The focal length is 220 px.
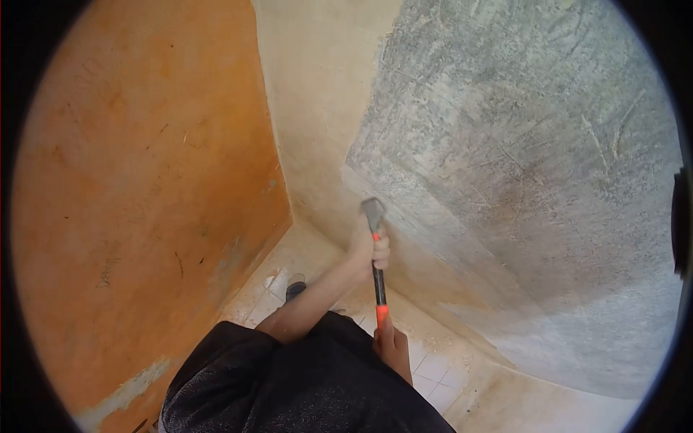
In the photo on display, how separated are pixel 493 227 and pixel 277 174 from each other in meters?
0.580

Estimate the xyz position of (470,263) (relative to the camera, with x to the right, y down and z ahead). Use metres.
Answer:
(0.229, 0.077, 0.377)

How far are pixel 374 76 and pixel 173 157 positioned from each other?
0.913ft

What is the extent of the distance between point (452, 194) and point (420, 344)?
1571mm

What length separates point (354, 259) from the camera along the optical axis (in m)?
0.382

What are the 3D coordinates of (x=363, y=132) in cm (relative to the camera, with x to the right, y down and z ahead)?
(1.6, -11.8, 27.2)

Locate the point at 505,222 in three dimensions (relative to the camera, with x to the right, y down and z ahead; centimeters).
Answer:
(18.8, -0.1, 22.3)

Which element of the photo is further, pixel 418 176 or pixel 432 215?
pixel 432 215

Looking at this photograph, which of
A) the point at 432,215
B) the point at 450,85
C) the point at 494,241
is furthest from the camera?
the point at 432,215

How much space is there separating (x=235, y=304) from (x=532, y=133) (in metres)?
1.488

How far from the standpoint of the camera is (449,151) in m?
0.204

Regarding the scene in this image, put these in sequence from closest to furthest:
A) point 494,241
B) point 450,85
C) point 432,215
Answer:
point 450,85 < point 494,241 < point 432,215

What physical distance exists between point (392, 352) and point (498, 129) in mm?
384

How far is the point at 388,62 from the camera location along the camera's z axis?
15.5 centimetres

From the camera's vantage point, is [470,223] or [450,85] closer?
[450,85]

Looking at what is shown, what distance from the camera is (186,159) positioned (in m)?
0.254

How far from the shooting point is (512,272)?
29.0 centimetres

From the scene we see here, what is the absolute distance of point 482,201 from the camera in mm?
227

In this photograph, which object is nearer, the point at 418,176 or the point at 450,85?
the point at 450,85

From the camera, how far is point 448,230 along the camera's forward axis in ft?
1.108

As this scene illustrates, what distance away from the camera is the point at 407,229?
438 millimetres

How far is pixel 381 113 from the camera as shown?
0.727 ft

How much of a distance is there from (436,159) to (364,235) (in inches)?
8.08
